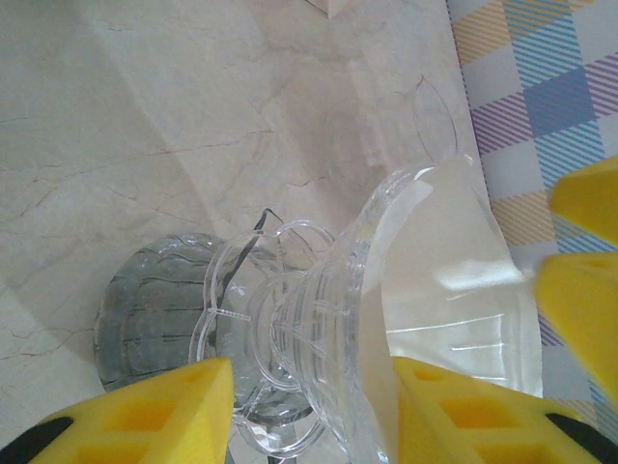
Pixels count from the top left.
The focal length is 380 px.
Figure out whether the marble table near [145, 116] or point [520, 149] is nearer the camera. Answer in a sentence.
Of point [520, 149] and the marble table near [145, 116], the lower depth value goes to the marble table near [145, 116].
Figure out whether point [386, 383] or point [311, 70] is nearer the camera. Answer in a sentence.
Of point [311, 70] and point [386, 383], the lower depth value goes to point [386, 383].
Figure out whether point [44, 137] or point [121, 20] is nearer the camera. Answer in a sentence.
Of point [121, 20] and point [44, 137], the lower depth value goes to point [44, 137].
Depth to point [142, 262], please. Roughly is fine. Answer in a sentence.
The distance between the lens and point [142, 262] is 211 mm.
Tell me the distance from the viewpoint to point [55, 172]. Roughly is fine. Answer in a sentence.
The depth of point [55, 172] is 197 mm.
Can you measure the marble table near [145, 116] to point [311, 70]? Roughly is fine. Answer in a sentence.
In the real scene, the marble table near [145, 116] and point [311, 70] are separated by 187 mm, point to point.
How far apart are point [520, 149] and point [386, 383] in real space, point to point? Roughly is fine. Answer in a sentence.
The 3D distance between point [520, 149] and point [386, 383] comes to 706 mm.
